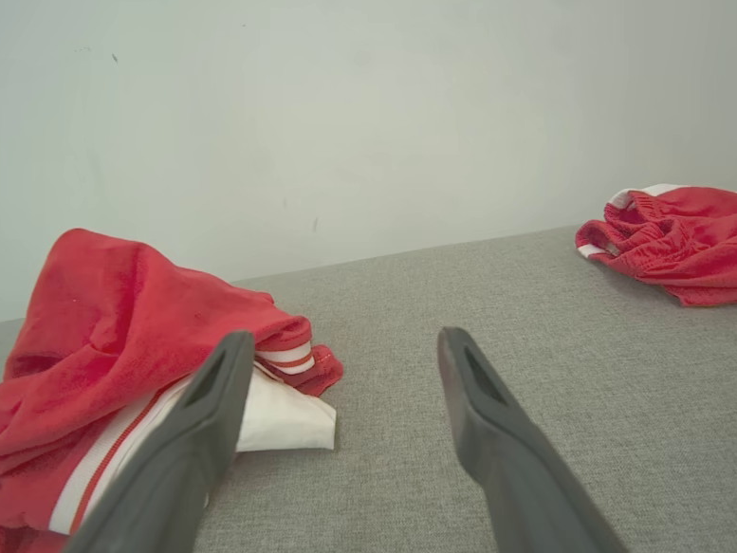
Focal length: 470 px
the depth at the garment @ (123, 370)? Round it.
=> 0.19 meters
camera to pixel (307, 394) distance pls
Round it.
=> 0.27 meters
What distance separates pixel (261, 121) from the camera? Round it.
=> 0.60 meters
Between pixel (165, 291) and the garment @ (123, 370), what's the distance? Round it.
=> 0.04 meters
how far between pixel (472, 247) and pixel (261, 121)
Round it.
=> 0.32 meters
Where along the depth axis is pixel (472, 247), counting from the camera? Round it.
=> 0.46 meters
